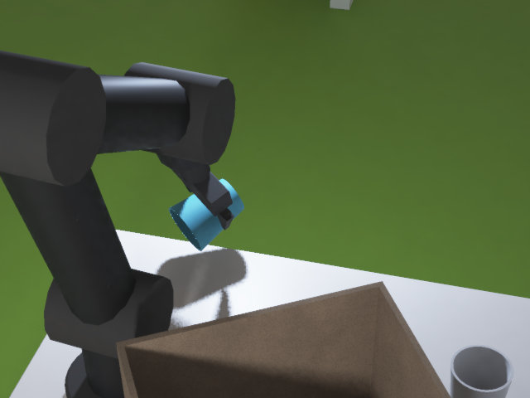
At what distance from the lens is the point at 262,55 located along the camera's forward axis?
3.140 metres

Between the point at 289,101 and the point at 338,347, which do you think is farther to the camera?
the point at 289,101

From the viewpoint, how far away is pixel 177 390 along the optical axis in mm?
1093

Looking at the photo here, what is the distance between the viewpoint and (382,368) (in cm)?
113.6

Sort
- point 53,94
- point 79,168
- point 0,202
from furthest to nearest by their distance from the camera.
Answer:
point 0,202 > point 79,168 > point 53,94

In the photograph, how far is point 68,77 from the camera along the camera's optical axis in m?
0.835

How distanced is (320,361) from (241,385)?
96 millimetres

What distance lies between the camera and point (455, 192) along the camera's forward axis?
258.2cm

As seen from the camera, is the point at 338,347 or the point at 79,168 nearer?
the point at 79,168

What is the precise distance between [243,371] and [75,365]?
26.1 centimetres

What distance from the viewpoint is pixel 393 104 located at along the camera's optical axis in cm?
291.4

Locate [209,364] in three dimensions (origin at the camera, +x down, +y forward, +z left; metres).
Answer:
(0.182, 1.083, 0.061)

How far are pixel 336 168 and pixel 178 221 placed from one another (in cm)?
126.7

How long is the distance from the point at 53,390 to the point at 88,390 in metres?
0.071

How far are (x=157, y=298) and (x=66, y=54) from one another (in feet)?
7.097

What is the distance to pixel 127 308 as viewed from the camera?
1104mm

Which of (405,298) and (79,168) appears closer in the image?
(79,168)

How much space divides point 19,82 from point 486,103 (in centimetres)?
225.6

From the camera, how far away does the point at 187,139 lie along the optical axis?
116.1 cm

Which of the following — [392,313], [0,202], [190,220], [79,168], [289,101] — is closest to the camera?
[79,168]

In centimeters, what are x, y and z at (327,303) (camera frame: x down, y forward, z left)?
(11.4, 108.0, -6.9)

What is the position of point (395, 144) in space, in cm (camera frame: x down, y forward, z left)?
(-15.2, 275.4, -36.5)

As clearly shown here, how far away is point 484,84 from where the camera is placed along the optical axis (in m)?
2.990
